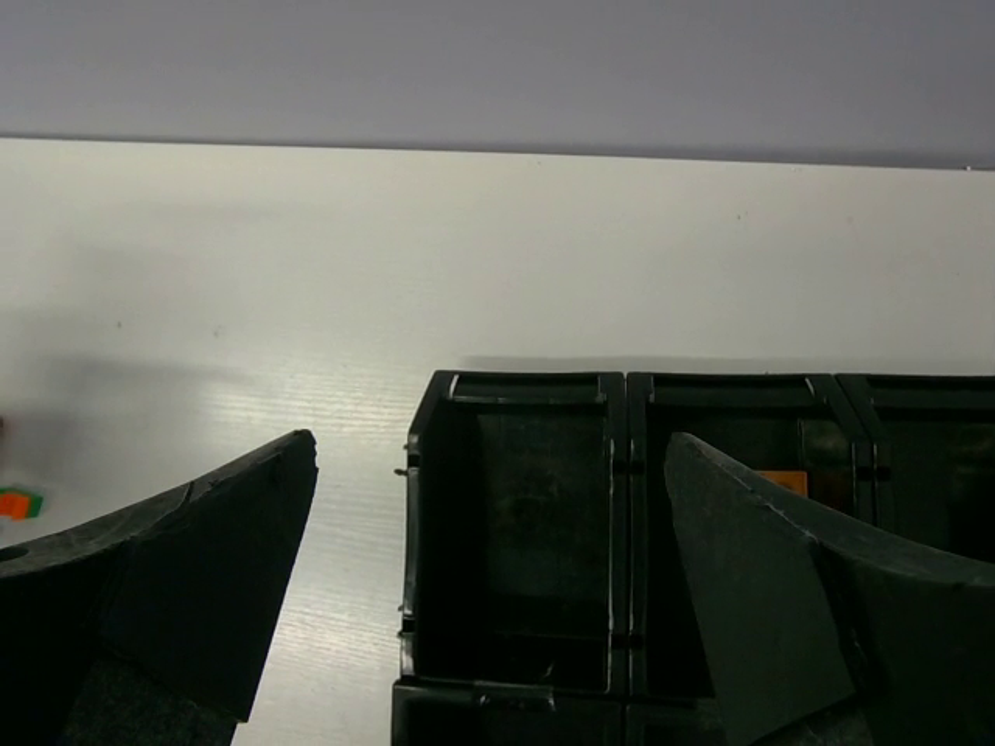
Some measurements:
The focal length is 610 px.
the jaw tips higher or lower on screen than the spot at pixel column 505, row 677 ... higher
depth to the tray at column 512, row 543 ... 0.400 m
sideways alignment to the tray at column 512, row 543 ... right: 0.006 m
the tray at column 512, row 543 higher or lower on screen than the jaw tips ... lower
